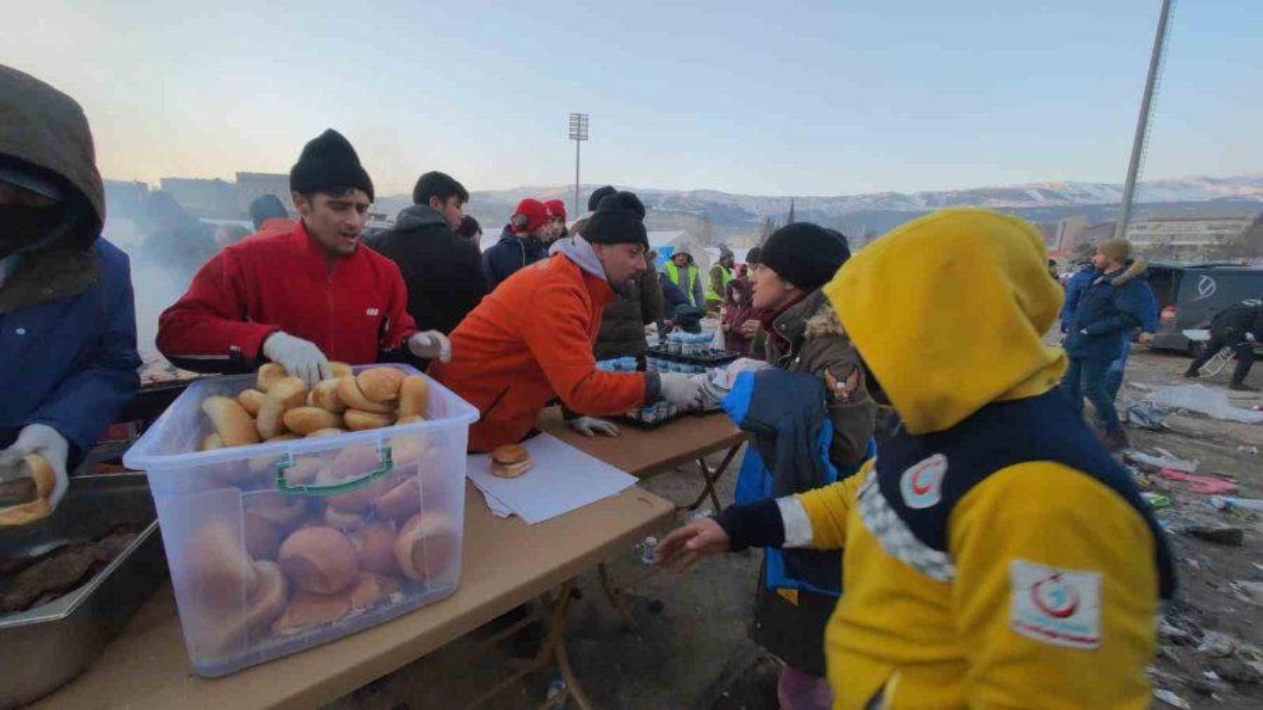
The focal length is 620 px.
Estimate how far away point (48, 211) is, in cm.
113.9
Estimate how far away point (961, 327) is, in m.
0.808
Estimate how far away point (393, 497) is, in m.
0.962
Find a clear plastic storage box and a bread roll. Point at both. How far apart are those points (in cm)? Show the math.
Clear plastic storage box: pixel (303, 525), depth ≈ 90.7 cm
Bread roll: pixel (219, 566), depth ≈ 84.9 cm
Difference across the image ≈ 9.4 cm
Depth difference = 90.7 - 84.9 = 5.8 cm
Total distance = √(difference across the image² + depth difference²) = √(9.4² + 5.8²) = 11.0 cm
